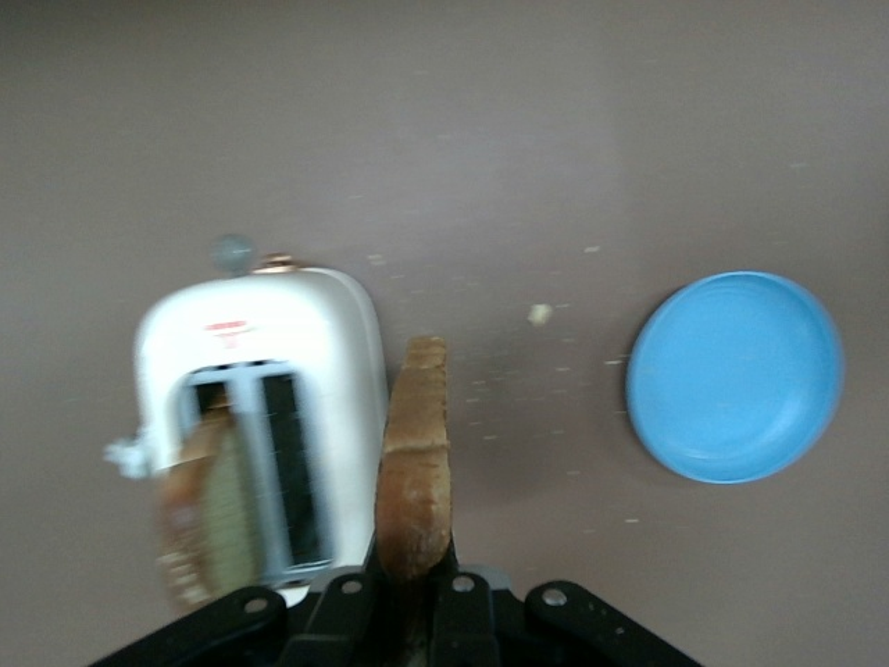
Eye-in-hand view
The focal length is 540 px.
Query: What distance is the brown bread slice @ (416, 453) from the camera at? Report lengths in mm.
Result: 132
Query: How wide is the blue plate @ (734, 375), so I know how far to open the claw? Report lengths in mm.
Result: 206
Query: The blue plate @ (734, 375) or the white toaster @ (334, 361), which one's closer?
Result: white toaster
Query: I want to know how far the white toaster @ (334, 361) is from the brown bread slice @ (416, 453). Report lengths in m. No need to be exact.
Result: 0.21
